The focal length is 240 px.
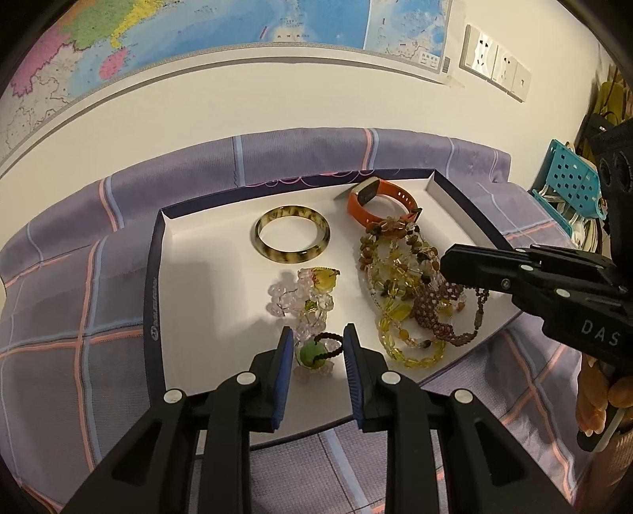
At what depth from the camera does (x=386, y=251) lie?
18.7cm

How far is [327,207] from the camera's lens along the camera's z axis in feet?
0.733

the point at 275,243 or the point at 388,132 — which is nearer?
the point at 275,243

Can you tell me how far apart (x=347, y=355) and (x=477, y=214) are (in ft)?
0.707

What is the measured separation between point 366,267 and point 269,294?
0.074 metres

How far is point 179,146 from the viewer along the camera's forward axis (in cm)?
21.8

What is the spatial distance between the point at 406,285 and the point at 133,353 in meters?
0.204

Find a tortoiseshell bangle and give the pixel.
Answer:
(292,239)

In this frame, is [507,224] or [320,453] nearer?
[320,453]

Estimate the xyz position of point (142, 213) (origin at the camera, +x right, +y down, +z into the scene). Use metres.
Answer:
(-0.208, -0.071, 0.227)

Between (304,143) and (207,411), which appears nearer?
(207,411)

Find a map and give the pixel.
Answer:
(178, 34)

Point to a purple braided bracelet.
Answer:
[431,312]

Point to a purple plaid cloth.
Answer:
[59, 316]

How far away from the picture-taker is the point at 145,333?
10.9 centimetres

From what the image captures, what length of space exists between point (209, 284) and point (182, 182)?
0.483 feet

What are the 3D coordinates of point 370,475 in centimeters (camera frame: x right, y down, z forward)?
(3.0, 11.4, 9.9)

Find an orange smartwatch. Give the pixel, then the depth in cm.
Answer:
(379, 201), 23.8 cm

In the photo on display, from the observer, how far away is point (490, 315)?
6.55 inches

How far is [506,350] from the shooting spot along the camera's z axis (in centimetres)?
14.8

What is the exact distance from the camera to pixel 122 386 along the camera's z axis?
110 mm

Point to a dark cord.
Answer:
[328,356]

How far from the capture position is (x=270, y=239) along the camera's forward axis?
0.640 feet
